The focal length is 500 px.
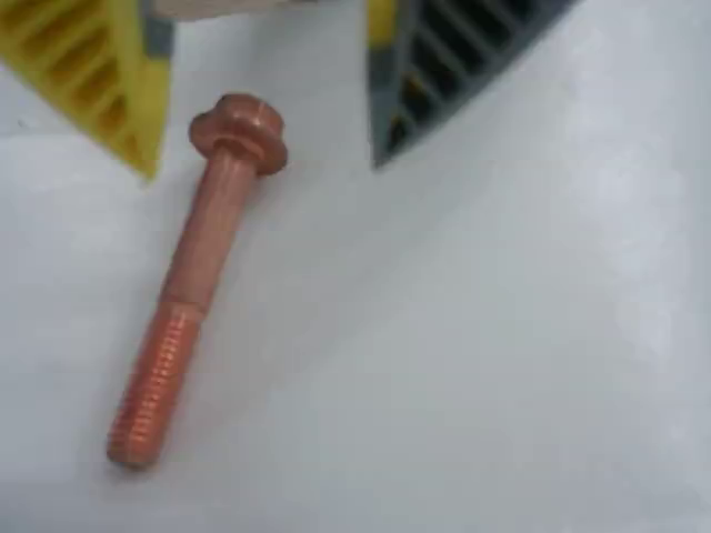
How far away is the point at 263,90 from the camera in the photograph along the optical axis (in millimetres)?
177

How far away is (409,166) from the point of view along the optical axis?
0.613ft

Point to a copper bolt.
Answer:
[194, 289]

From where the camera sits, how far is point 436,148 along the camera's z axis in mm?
185

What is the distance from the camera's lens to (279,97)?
0.18 meters
